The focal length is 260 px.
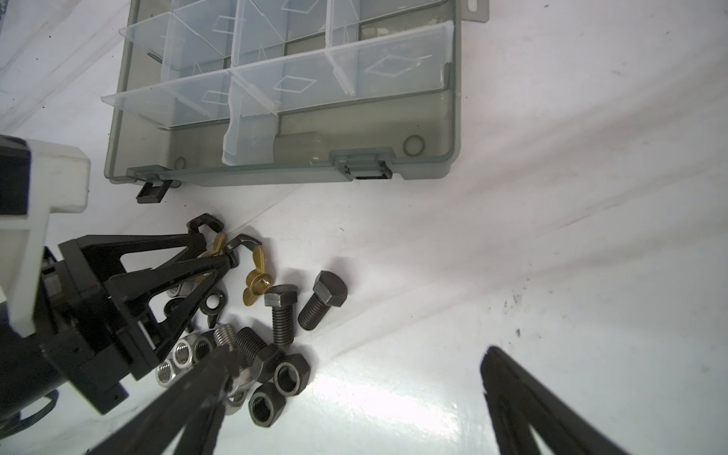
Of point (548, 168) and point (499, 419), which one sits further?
point (548, 168)

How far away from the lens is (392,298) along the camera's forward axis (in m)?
0.181

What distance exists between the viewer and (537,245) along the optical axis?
0.156 meters

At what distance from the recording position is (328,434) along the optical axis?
18.5 centimetres

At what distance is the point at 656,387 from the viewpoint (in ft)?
0.433

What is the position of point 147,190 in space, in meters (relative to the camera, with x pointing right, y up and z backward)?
(-0.181, 0.020, -0.222)

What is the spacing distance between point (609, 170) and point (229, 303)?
0.290m

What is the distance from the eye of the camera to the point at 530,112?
165mm

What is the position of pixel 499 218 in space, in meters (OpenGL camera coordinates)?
(0.093, -0.002, -0.164)

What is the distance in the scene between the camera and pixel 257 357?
18.5 cm

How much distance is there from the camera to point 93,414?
269 millimetres

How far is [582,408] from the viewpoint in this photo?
14.1 cm

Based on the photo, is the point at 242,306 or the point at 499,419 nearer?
the point at 499,419

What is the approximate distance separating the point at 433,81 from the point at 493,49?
4.8 cm

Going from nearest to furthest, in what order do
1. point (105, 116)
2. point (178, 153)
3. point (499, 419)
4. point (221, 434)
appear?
point (499, 419)
point (221, 434)
point (178, 153)
point (105, 116)

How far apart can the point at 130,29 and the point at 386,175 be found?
0.267 meters

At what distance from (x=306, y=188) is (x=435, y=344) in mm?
146
